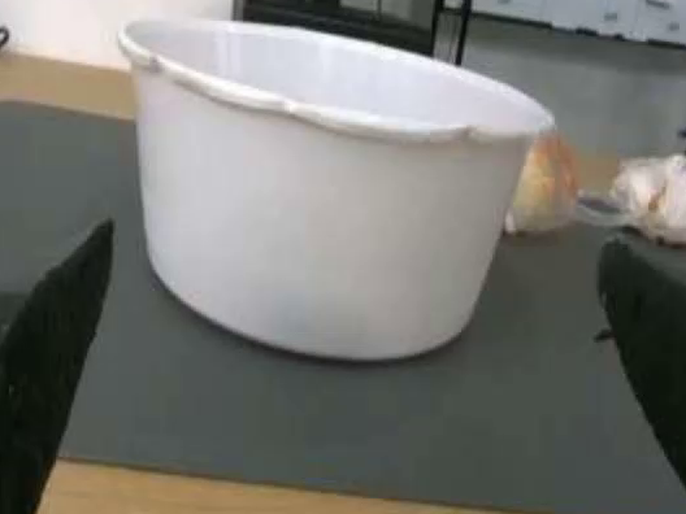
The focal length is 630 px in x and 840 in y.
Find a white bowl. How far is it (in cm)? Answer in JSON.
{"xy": [329, 177], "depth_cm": 24.3}
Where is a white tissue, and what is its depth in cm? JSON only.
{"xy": [663, 199], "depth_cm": 50.7}
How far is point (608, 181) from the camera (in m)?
0.68
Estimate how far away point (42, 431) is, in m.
0.10
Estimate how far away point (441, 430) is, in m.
0.26
